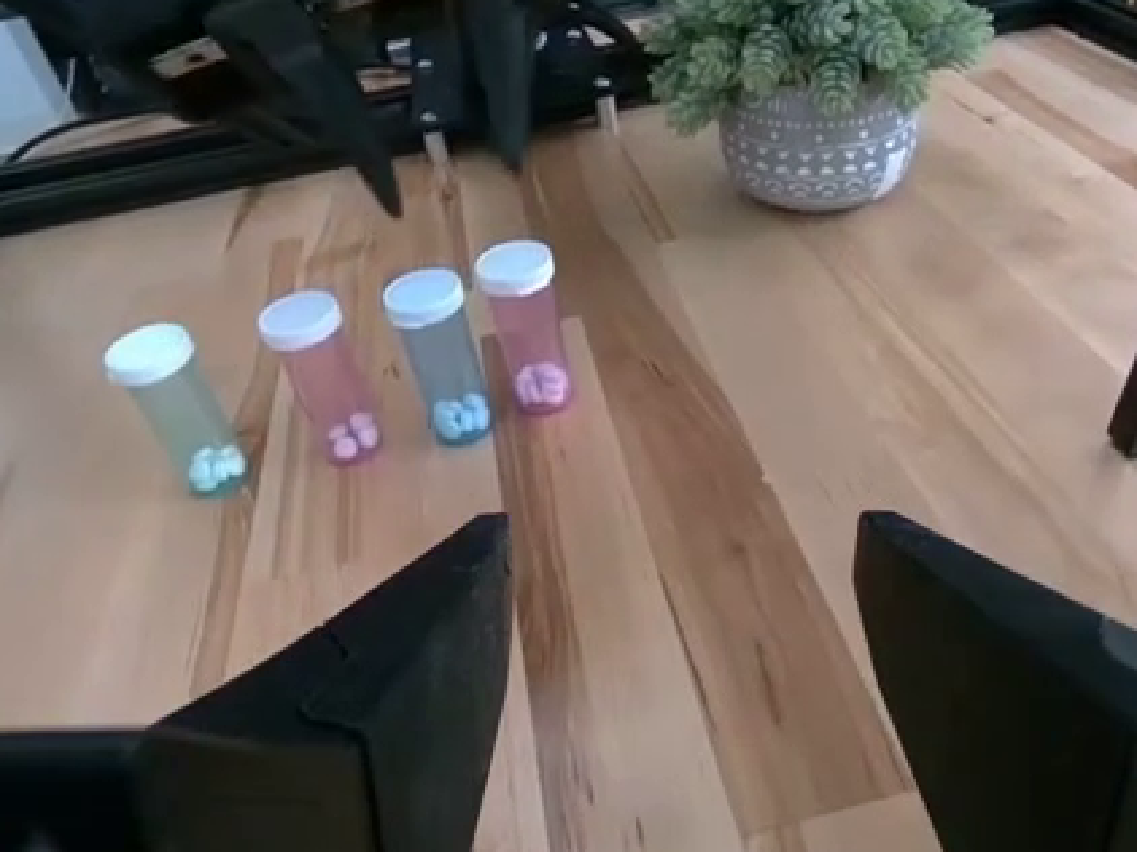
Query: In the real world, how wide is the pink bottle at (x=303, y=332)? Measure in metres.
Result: approx. 0.022 metres
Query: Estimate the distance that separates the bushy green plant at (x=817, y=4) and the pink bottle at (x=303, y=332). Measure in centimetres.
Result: approx. 23.2 centimetres
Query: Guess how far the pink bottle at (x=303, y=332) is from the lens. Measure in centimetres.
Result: approx. 28.7 centimetres
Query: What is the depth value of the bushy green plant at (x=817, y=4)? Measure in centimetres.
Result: approx. 34.2 centimetres
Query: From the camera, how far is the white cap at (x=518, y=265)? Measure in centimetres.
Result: approx. 29.8 centimetres
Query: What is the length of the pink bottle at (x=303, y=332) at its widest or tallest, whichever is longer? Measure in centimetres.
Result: approx. 6.5 centimetres
